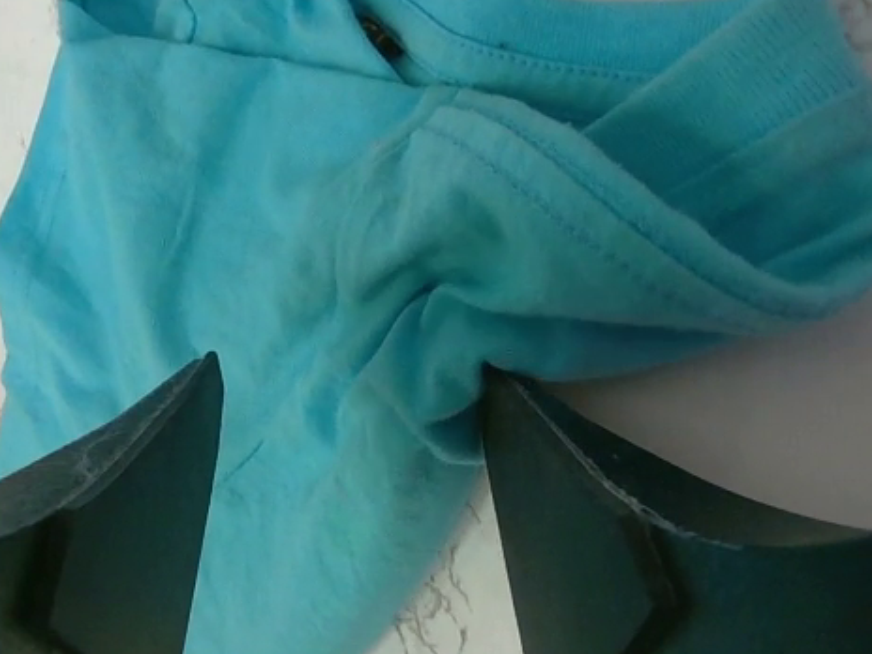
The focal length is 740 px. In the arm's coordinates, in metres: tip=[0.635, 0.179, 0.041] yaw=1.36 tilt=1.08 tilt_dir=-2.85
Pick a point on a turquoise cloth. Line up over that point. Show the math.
Turquoise cloth: pixel (577, 188)
Spot straight below the gripper: (359, 375)
Error right in the image ≈ 0.054 m
Error up in the image ≈ 0.032 m
Image right, in the arm's axes = (cos(yaw), sin(yaw)) = (cos(1.36), sin(1.36)) = (0.209, 0.978)
Image up, in the arm's axes = (-sin(yaw), cos(yaw)) = (-0.978, 0.209)
Move = error right × image right + error up × image up = 0.054 × (0.209, 0.978) + 0.032 × (-0.978, 0.209) = (-0.020, 0.059) m
Target = tip + move = (0.635, 0.179) + (-0.020, 0.059) = (0.615, 0.238) m
Length of the move = √((-0.020)² + 0.059²) = 0.062 m
Already lined up (within 0.02 m)? 0.062 ≥ 0.02, so no
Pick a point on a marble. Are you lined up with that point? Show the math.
Marble: pixel (827, 421)
Spot straight below the gripper: (359, 375)
Error right in the image ≈ 0.079 m
Error up in the image ≈ -0.003 m
Image right, in the arm's axes = (cos(yaw), sin(yaw)) = (cos(1.36), sin(1.36)) = (0.209, 0.978)
Image up, in the arm's axes = (-sin(yaw), cos(yaw)) = (-0.978, 0.209)
Move = error right × image right + error up × image up = 0.079 × (0.209, 0.978) + (-0.003) × (-0.978, 0.209) = (0.019, 0.077) m
Target = tip + move = (0.635, 0.179) + (0.019, 0.077) = (0.654, 0.256) m
Length of the move = √(0.019² + 0.077²) = 0.079 m
Lined up (within 0.02 m)? 0.079 ≥ 0.02, so no
